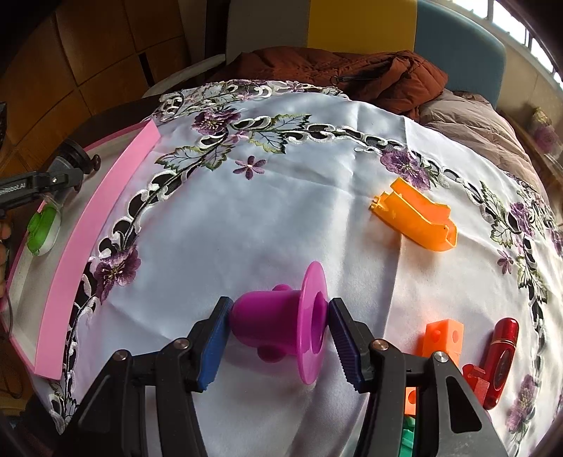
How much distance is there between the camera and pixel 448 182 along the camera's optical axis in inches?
6.80

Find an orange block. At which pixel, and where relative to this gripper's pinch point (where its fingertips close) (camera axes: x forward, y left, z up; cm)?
(442, 336), offset (-3.9, -9.2, -1.5)

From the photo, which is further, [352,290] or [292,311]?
[352,290]

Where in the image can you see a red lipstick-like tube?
(501, 352)

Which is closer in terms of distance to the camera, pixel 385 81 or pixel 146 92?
pixel 385 81

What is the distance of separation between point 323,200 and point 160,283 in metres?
0.13

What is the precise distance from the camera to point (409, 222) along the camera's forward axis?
133 mm

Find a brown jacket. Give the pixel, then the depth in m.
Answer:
(334, 75), 0.386 m

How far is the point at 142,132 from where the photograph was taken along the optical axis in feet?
0.61

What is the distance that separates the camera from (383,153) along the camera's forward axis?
0.620 feet

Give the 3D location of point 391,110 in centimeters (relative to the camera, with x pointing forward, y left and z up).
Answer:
(36.3, -24.7, 29.9)

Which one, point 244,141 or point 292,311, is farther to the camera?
point 244,141

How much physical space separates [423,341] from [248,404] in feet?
0.36

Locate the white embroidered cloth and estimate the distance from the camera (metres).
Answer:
(282, 197), 0.160 metres

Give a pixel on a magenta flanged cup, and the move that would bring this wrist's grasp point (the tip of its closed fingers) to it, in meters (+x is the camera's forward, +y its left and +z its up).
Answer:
(282, 322), offset (-0.038, 0.000, 0.003)

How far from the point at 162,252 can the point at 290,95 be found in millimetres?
272

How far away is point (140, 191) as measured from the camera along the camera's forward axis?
0.18 meters

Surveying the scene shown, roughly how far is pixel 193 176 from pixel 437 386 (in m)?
0.21

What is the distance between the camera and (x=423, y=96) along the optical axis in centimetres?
33.0

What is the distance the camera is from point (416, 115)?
35.3 cm

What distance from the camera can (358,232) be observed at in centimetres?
14.5

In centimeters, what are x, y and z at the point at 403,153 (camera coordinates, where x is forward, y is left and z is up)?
(19.0, -13.2, 10.0)
